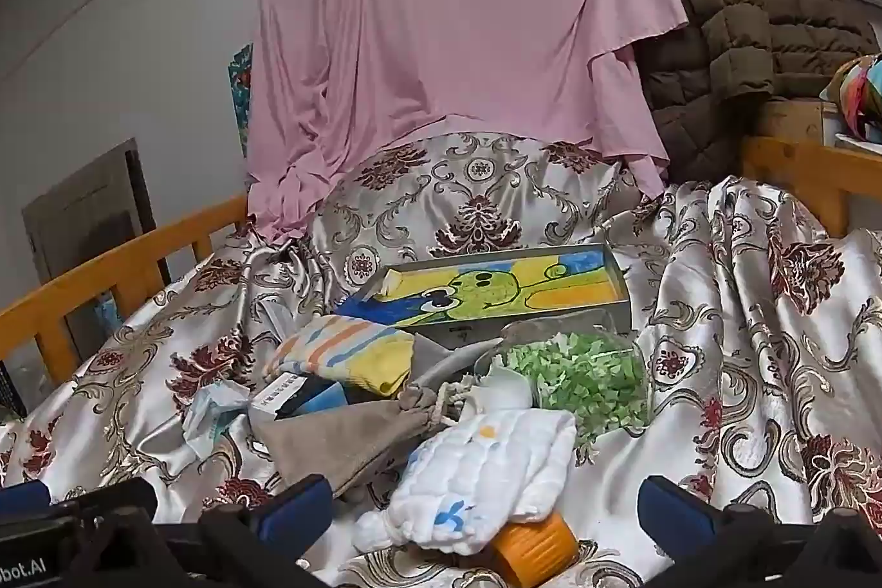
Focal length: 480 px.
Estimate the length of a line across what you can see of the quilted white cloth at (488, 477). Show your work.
Physical span ≈ 15.8 cm
Edge pixels: (354, 545), (576, 433)
Apparent span = √((576 - 354)² + (545 - 433)²) = 249 px
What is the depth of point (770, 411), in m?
0.288
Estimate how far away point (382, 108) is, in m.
1.151
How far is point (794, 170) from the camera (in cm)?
58.3
